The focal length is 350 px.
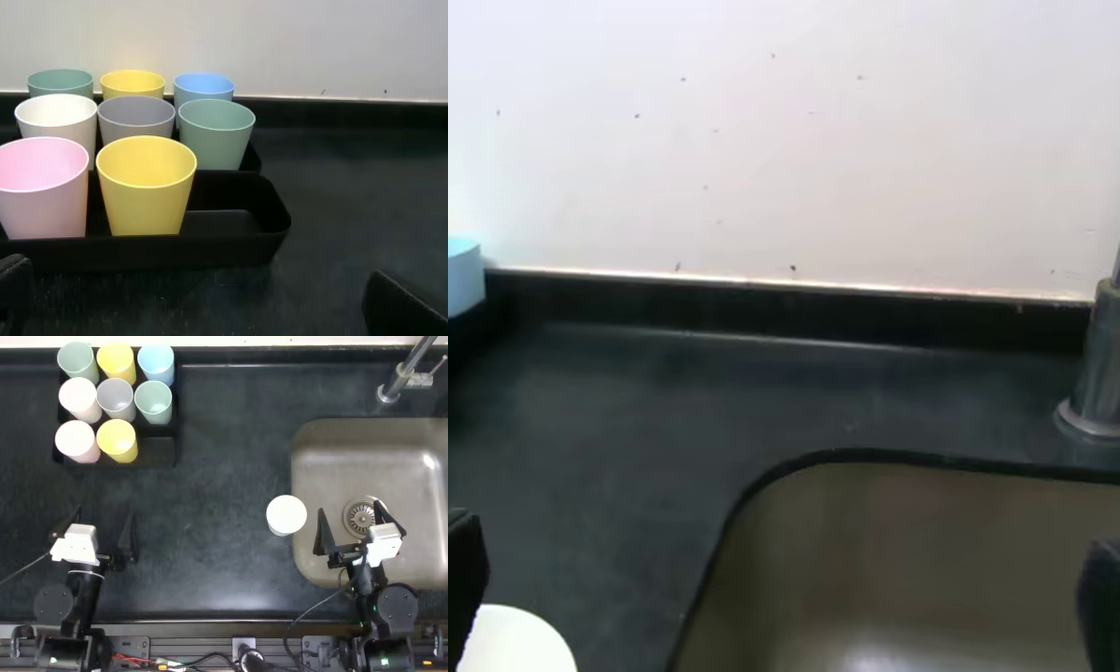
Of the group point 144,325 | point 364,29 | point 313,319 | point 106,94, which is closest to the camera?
point 144,325

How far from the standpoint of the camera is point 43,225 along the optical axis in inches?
9.21

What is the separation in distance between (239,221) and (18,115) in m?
0.23

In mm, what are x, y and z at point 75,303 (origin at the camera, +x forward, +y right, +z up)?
(239, -109, -99)

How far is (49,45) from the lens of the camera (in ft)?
1.33

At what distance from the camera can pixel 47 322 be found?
0.22 meters

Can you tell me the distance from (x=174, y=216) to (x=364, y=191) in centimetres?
25.5

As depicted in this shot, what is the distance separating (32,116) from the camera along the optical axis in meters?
0.32

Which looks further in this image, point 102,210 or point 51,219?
point 102,210

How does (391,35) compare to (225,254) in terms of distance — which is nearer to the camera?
(225,254)

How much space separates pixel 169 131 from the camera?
1.085 feet

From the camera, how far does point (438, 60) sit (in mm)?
550

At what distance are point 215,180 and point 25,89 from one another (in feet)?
0.99

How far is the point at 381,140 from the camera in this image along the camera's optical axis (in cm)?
54.9

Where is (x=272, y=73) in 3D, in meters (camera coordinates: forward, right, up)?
(0.495, 0.064, 0.130)

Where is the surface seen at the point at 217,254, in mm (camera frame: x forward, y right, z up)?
(278, -6, -69)

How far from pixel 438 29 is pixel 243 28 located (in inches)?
10.99

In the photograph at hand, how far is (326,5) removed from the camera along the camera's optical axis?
0.46 m

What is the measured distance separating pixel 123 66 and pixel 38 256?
0.919 ft

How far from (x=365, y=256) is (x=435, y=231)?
100mm

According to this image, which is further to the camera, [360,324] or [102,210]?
[102,210]

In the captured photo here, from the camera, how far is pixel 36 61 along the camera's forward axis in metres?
0.41

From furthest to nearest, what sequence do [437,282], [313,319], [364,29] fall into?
[364,29]
[437,282]
[313,319]
